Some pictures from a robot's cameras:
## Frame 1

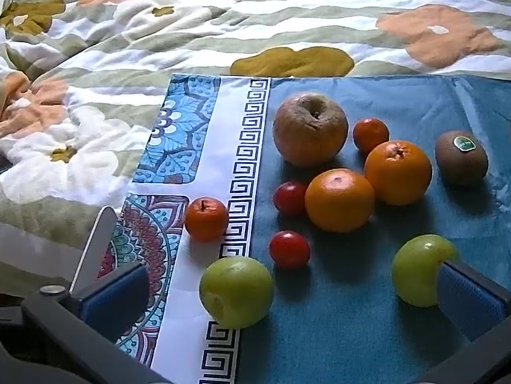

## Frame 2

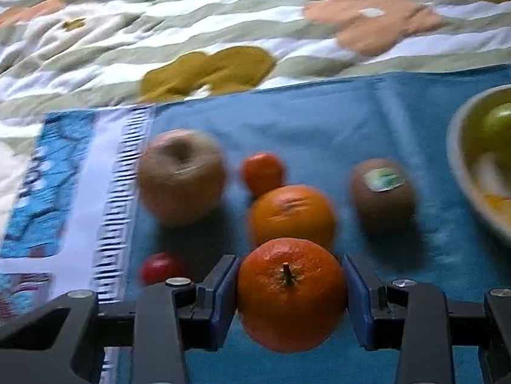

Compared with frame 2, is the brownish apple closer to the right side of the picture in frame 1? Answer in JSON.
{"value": "yes"}

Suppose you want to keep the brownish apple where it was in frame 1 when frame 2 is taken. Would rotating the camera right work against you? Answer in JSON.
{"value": "yes"}

